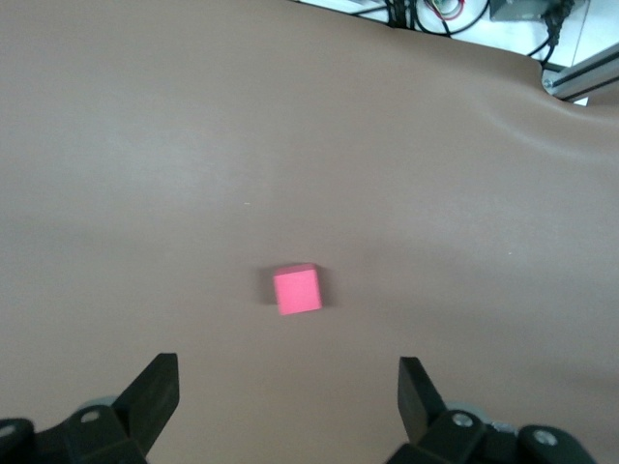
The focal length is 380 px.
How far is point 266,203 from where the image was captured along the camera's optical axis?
59.3cm

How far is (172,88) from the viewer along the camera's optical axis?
1.884 ft

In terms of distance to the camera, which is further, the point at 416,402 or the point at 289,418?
the point at 289,418

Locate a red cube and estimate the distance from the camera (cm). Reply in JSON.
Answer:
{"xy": [297, 289], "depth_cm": 54.5}

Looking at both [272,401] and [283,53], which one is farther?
[272,401]

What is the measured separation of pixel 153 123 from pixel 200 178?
0.111 m

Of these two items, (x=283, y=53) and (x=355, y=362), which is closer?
(x=283, y=53)

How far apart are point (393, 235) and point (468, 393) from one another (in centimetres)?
30.1

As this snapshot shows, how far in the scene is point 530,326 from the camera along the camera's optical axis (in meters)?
0.622

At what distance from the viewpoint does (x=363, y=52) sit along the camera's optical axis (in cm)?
57.8

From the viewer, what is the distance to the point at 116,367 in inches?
23.91

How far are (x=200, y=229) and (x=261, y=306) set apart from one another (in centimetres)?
15.7

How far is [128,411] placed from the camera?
113mm

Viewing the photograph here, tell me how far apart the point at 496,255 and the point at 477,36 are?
349 millimetres

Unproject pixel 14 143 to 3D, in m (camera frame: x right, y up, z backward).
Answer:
(-0.459, 0.143, -0.574)

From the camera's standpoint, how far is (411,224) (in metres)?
0.602

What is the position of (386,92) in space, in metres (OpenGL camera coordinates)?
(0.115, 0.225, -0.584)

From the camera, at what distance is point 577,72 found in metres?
0.525
